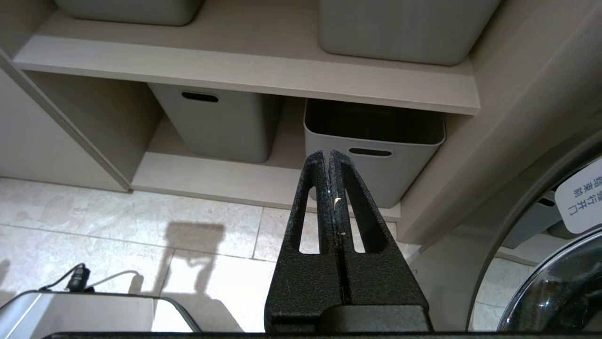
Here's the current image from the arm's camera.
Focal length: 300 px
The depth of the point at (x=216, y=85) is 46.0 centimeters.
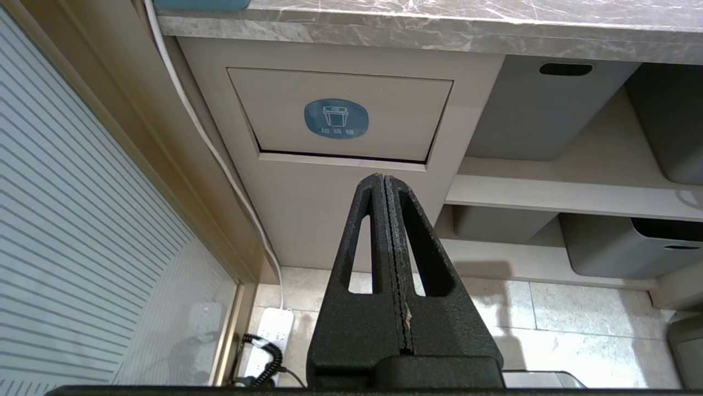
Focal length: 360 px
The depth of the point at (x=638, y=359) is 101.6 centimeters.
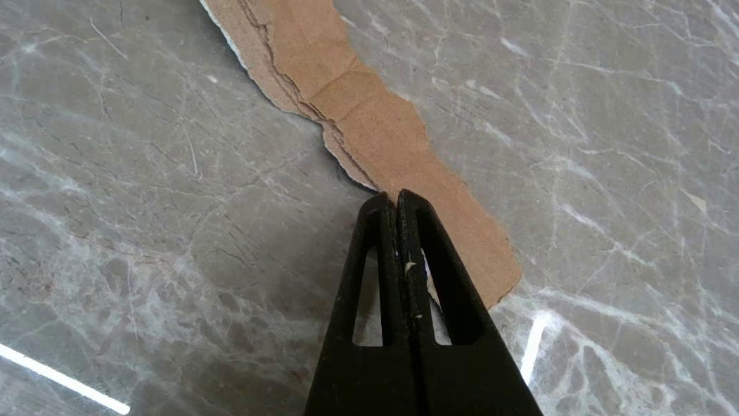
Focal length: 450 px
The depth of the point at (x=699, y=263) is 15.8 centimeters.
